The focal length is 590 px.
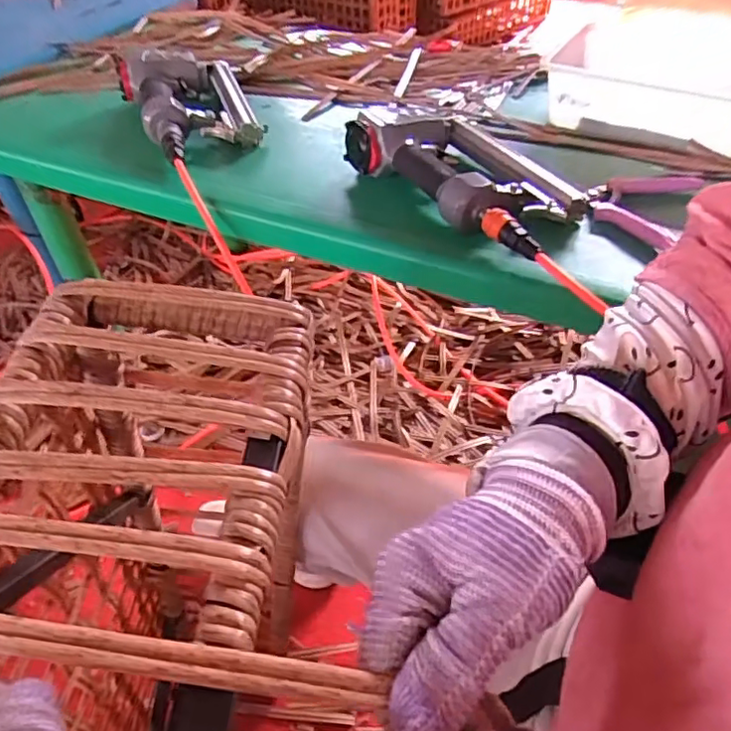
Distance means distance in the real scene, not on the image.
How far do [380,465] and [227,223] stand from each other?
1.161 feet

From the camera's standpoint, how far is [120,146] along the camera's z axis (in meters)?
0.769

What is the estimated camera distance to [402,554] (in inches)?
8.39

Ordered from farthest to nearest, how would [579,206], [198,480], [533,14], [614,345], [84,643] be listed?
[533,14] > [579,206] > [614,345] > [198,480] > [84,643]

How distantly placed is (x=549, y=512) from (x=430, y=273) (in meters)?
0.411

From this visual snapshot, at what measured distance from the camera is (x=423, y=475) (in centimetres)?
48.7

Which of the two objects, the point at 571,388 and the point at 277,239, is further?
the point at 277,239

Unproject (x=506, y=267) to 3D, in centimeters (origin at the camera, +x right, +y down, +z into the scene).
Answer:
(13.3, -9.2, 56.3)

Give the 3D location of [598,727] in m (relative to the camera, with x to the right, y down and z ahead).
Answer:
(0.102, 0.159, 0.255)

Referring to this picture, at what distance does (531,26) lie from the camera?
2.443 m

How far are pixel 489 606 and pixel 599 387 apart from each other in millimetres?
103

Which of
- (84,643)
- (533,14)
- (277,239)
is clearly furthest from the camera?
(533,14)

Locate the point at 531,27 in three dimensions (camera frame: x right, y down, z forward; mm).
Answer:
(681, -1381, 2454)

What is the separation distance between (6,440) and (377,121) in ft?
1.733

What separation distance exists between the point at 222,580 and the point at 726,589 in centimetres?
17.6

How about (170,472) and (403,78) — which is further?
(403,78)

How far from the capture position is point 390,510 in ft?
1.516

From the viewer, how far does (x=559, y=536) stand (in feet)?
0.690

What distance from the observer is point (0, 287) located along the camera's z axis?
141.4 cm

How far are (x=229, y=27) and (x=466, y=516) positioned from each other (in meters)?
1.156

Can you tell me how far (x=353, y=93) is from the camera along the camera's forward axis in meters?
0.872

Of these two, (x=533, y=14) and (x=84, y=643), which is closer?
(x=84, y=643)

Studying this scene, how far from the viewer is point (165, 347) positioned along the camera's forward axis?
11.25 inches
